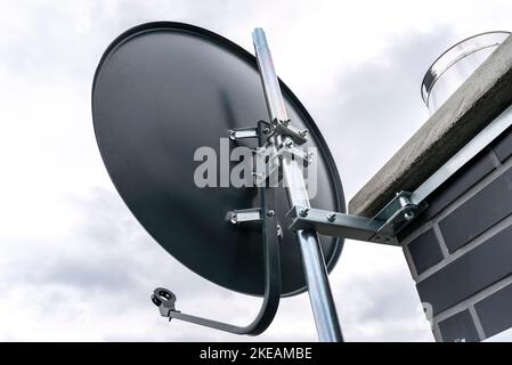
camera proximity the lnb holder at pixel <164, 301> vs the galvanized metal pole at pixel <300, 200>: The galvanized metal pole
the spot at <502, 106> distance from viewpoint: 3.8 ft
depth reading for the spot at <320, 229>: 4.3 ft
depth at the spot at <153, 90>: 5.3 ft
measured distance the lnb holder at pixel <164, 301> to the galvanized metal pole at pixel <300, 200>: 1.6 ft
